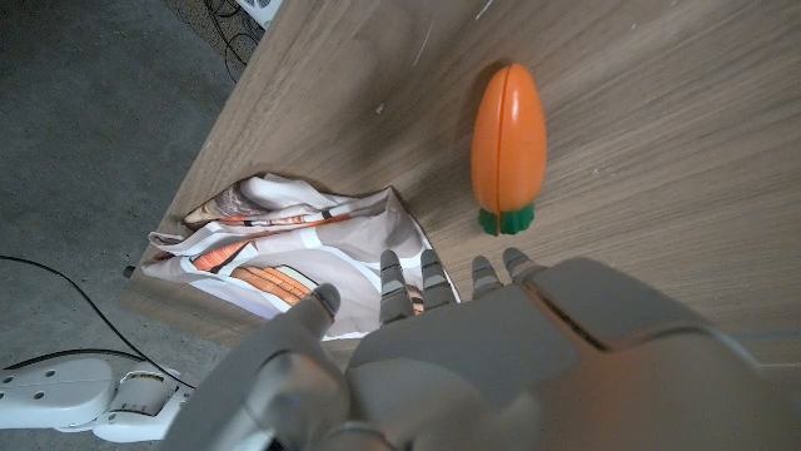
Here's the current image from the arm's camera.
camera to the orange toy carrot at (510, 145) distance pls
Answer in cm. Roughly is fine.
That's 13 centimeters.
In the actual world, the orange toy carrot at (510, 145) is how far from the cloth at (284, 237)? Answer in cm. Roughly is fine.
20 centimeters
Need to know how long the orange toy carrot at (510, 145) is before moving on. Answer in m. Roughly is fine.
I'd put the orange toy carrot at (510, 145) at 0.09 meters.
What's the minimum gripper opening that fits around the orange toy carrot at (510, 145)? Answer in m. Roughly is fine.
I'd put it at 0.04 meters.
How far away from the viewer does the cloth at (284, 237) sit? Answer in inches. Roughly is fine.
Roughly 10 inches.
